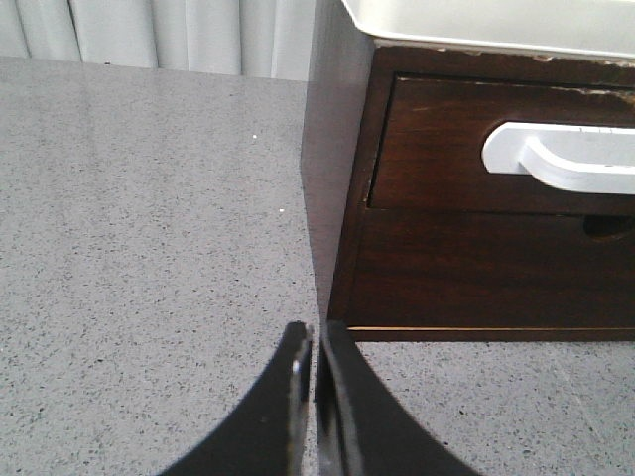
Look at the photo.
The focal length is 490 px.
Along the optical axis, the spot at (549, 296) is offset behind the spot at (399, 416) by 267 mm.
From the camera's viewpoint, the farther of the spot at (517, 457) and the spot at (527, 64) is the spot at (517, 457).
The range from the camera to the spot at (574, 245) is 316 mm.
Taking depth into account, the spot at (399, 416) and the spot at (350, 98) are 224 mm apart.
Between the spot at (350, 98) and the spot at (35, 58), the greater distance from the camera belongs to the spot at (35, 58).
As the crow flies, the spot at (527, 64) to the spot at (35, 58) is 712 mm.
